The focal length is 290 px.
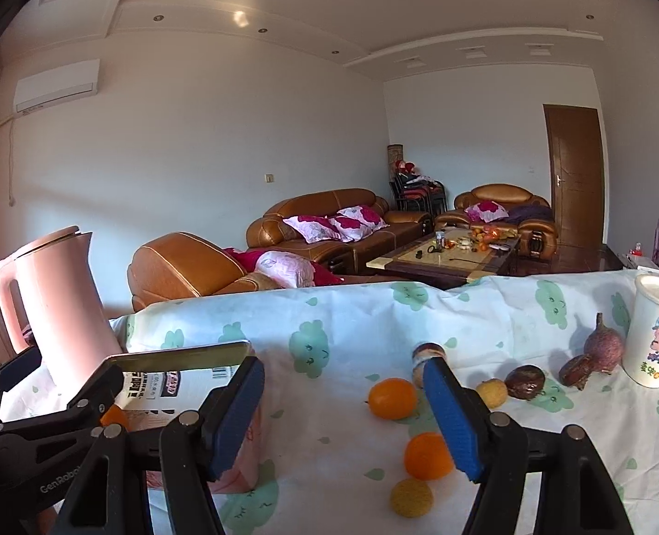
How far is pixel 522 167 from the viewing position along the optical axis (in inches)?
125.09

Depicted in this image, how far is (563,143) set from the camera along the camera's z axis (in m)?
2.67

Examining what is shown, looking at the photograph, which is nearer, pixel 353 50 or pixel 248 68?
pixel 248 68

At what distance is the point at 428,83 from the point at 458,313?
4.74m

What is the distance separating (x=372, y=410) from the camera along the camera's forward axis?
0.21 meters

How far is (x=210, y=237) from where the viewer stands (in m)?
2.41

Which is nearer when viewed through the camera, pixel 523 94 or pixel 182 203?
pixel 182 203

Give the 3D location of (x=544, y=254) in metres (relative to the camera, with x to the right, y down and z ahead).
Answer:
(2.350, -0.190, 2.479)

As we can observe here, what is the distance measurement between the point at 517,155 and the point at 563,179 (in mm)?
760

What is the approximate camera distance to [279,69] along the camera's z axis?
2.68 meters

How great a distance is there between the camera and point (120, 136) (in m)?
1.64

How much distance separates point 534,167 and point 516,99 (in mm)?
1053

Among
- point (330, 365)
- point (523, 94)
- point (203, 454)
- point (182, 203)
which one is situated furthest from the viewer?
point (523, 94)

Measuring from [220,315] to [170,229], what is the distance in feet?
7.16

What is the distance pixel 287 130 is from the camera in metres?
2.91

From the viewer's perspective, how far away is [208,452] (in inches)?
2.35

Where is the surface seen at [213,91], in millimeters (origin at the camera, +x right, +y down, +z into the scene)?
(-1118, -1707, 2184)

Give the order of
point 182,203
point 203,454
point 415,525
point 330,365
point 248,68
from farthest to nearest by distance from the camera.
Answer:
1. point 248,68
2. point 182,203
3. point 330,365
4. point 415,525
5. point 203,454

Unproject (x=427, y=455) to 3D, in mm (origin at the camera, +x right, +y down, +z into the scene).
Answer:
(60, 116, 141)

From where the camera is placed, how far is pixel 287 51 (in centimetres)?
271.0

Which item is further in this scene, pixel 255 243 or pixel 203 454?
pixel 255 243

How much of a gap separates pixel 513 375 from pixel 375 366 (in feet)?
0.45

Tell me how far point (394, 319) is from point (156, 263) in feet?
4.18
